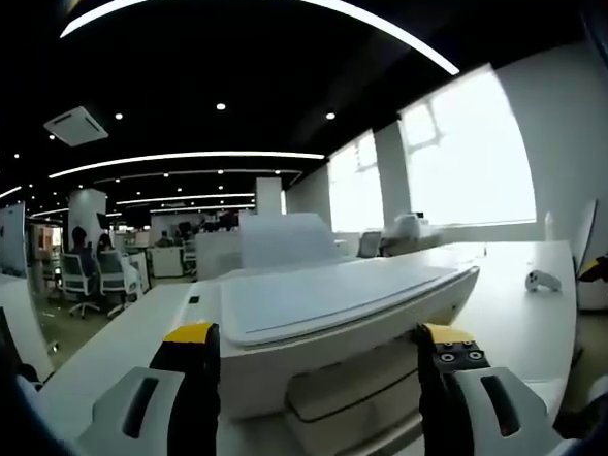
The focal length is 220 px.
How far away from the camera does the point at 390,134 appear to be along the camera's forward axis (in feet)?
10.486

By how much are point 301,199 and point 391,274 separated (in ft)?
20.193

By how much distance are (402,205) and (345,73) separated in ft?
7.062

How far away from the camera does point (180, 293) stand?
2.634 ft

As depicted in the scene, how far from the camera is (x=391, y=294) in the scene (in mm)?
210

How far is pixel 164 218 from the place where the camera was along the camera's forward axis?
194.53 inches

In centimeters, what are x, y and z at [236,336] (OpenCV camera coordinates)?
(-5.1, 8.1, 14.4)

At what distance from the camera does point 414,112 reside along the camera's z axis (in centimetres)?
266.1

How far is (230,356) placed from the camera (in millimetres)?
122

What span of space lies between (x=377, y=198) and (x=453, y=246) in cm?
238.3

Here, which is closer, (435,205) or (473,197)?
(473,197)

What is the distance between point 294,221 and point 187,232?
529.1 cm

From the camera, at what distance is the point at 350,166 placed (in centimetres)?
451.4

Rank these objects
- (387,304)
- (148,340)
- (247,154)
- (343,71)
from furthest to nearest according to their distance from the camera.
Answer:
1. (247,154)
2. (343,71)
3. (148,340)
4. (387,304)

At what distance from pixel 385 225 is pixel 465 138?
1.994 metres

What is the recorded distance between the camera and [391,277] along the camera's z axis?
288 millimetres

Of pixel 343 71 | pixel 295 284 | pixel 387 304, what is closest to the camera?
pixel 387 304

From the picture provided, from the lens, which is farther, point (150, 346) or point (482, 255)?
point (482, 255)

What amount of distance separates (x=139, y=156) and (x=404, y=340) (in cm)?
485.9

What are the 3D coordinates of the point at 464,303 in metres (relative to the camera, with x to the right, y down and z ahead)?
(0.248, 0.120, 0.261)

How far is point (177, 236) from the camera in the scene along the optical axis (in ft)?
16.248

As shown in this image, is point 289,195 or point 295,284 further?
point 289,195

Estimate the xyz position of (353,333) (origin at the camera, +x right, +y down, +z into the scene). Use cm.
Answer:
(3.9, 8.5, 15.9)
